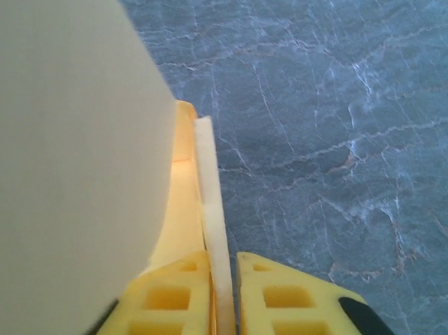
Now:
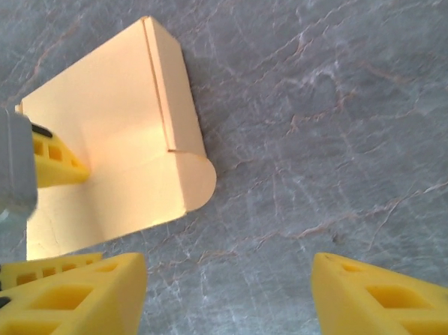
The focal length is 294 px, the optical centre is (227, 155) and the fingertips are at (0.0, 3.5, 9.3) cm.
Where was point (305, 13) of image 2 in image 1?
[359, 115]
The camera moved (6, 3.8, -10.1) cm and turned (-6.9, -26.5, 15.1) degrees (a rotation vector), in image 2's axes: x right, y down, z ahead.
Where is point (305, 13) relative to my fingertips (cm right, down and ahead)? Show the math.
Same point in image 1: (359, 115)
Lens distortion: small
Without the rotation = (359, 115) rotated by (6.9, 26.5, -15.1) degrees = (563, -21)
Shift in x = 563 - 305 = 258 px
Pixels from centre = 563 - 227 = 336 px
Depth = (focal length × move right - pixels from centre × move ahead) / shift = (294 × 6 - 336 × (-10.1)) / 258 = (1764 - (-3393.6)) / 258 = 5157.6 / 258 = 20.0 cm
Right of the camera = (x - centre x) × depth / focal length = (305 - 227) × 20.0 / 294 = 5.3 cm
Down from the camera = (y - centre y) × depth / focal length = (13 - 155) × 20.0 / 294 = -9.7 cm
From the fingertips = (right, down, depth) - fingertips = (5.3, -9.7, 20.0) - (0.0, 3.5, 9.3) = (5.3, -13.2, 10.7) cm
If I closed now, would that point be between the fingertips? no
